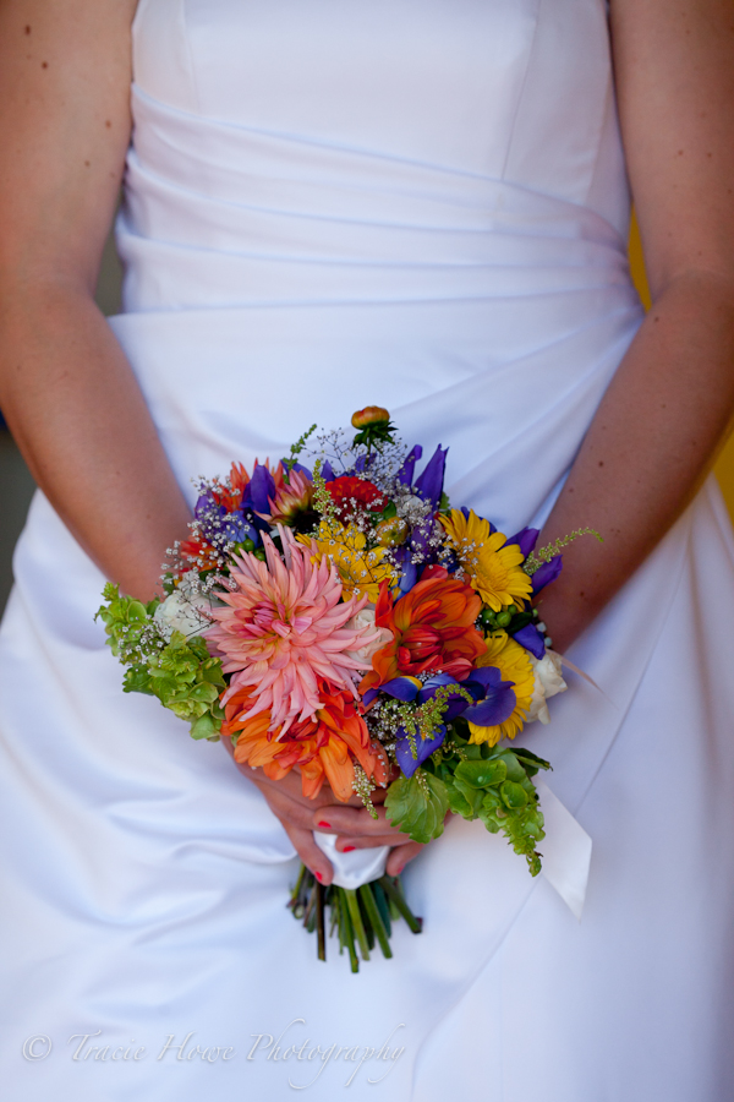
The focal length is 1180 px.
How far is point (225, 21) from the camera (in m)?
0.870
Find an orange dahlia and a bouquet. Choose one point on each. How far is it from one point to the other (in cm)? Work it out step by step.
Orange dahlia: pixel (307, 743), depth ≈ 67.9 cm
Bouquet: pixel (357, 647), depth ≈ 64.6 cm
Offset across the image ≈ 6.5 cm
Depth offset = 67.9 - 64.6 = 3.3 cm
Total distance = sqrt(offset across the image^2 + depth offset^2) = sqrt(6.5^2 + 3.3^2) = 7.3 cm
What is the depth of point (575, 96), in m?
0.906
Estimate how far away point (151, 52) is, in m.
0.893
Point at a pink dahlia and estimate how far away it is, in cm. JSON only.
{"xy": [288, 632], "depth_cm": 64.7}
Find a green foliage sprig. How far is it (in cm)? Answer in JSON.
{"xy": [474, 795], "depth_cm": 69.9}
